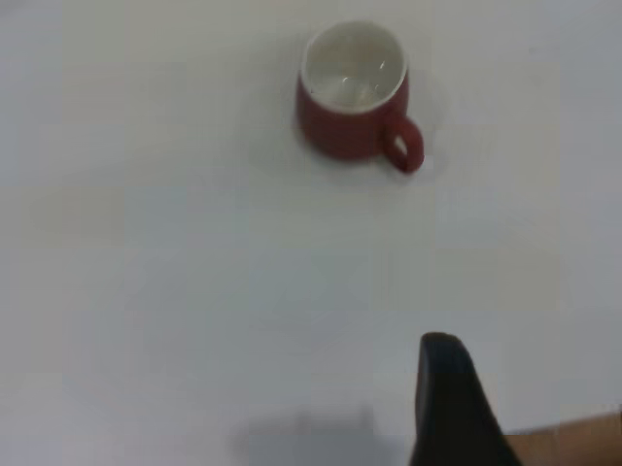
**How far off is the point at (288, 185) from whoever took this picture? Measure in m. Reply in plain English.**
0.499m.

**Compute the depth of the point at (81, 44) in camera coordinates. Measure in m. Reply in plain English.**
0.544m or so.

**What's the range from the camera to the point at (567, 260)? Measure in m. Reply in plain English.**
The point at (567, 260) sits about 0.474m away.

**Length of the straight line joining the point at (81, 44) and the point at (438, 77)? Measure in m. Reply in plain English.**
0.322m or so.

